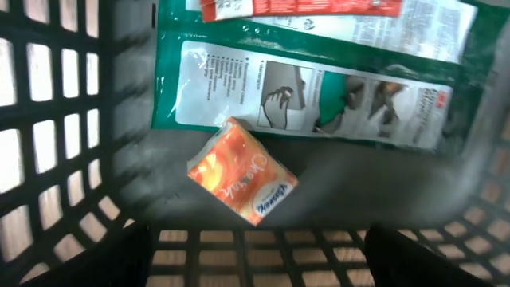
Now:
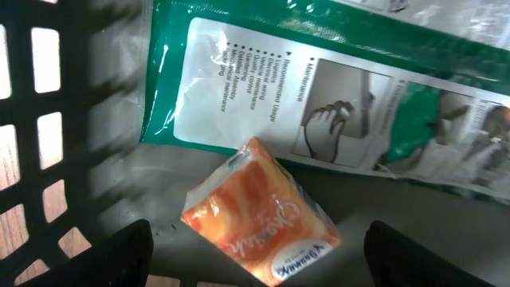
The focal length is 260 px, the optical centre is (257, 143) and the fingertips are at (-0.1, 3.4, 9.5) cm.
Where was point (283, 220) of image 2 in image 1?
[257, 167]
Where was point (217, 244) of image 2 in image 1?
[214, 191]
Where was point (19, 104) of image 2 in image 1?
[79, 101]
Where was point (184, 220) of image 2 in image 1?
[190, 175]
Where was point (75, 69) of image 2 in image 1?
[105, 80]
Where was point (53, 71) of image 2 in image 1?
[94, 81]
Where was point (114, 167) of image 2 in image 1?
[130, 151]
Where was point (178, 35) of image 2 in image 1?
[175, 52]
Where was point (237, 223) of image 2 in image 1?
[226, 172]
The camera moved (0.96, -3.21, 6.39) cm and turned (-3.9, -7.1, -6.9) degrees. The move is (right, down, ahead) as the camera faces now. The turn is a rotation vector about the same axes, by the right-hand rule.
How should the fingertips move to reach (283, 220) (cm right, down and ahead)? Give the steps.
Match in image 1: (257, 167)
Lens distortion: small
Corrected for the turn = (257, 167) rotated by (3.9, 7.1, 6.9) degrees = (287, 151)
Shift in y = 151 - 220 = -69 px
Pixels from centre = 151 - 143 = 8 px
Depth = (focal length * move down - pixels from centre * move ahead) / shift = (260 * (-3.21) - 8 * 6.39) / (-69) = (-834.6 - 51.12) / (-69) = -885.72 / (-69) = 12.8 cm
Right of the camera = (x - centre x) * depth / focal length = (283 - 257) * 12.8 / 260 = 1.3 cm
Down from the camera = (y - centre y) * depth / focal length = (220 - 143) * 12.8 / 260 = 3.8 cm
Offset = (right, down, depth) - fingertips = (1.3, 3.8, 12.8) - (-0.1, 3.4, 9.5) = (1.4, 0.4, 3.3) cm
If I closed now, would that point be between the fingertips? no
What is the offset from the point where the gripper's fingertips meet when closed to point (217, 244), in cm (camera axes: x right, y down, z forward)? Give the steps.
Match in image 1: (214, 191)
Lens distortion: small
Corrected for the turn = (214, 191) rotated by (3.9, 7.1, 6.9) degrees = (243, 169)
Shift in y = 169 - 244 = -75 px
Pixels from centre = 169 - 143 = 26 px
Depth = (focal length * move down - pixels from centre * move ahead) / shift = (260 * (-3.21) - 26 * 6.39) / (-75) = (-834.6 - 166.14) / (-75) = -1000.74 / (-75) = 13.3 cm
Right of the camera = (x - centre x) * depth / focal length = (217 - 257) * 13.3 / 260 = -2.0 cm
Down from the camera = (y - centre y) * depth / focal length = (244 - 143) * 13.3 / 260 = 5.2 cm
Offset = (right, down, depth) - fingertips = (-2.0, 5.2, 13.3) - (-0.1, 3.4, 9.5) = (-1.9, 1.8, 3.8) cm
If I closed now, would that point be between the fingertips? no
